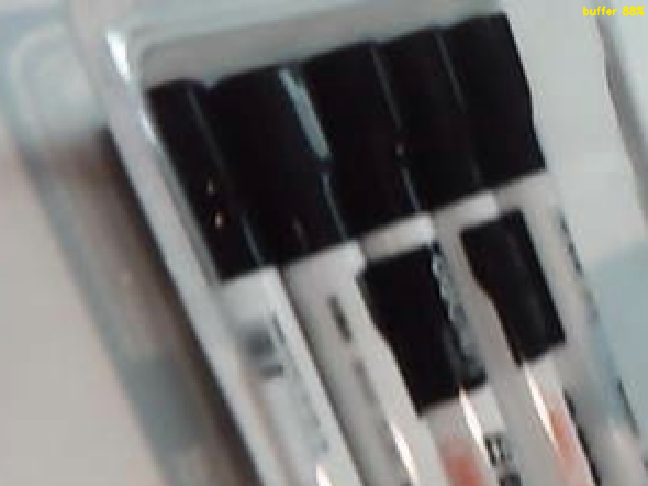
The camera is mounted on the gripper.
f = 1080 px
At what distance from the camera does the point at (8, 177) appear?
Measured from the camera, the point at (8, 177) is 17.3 centimetres away.
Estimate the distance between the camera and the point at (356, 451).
The point at (356, 451) sits 17.5 centimetres from the camera.
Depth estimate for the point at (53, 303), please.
The picture puts the point at (53, 303) at a depth of 17.3 centimetres.
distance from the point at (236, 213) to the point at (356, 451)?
The vector from the point at (236, 213) to the point at (356, 451) has a length of 4.2 centimetres.
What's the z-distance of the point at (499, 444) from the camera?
From the lens, the point at (499, 444) is about 18.7 centimetres away.
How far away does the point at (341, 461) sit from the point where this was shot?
The point at (341, 461) lies at roughly 17.2 centimetres from the camera.
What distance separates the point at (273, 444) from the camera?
The z-distance from the camera to the point at (273, 444) is 17.0 centimetres.
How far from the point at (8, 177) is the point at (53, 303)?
The 3D distance between the point at (53, 303) and the point at (8, 177) comes to 2.0 centimetres.
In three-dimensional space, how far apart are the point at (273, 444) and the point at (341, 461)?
The Euclidean distance from the point at (273, 444) to the point at (341, 461) measures 1.1 centimetres.
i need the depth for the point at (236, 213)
From the viewpoint of this photo, the point at (236, 213) is 16.9 centimetres away.
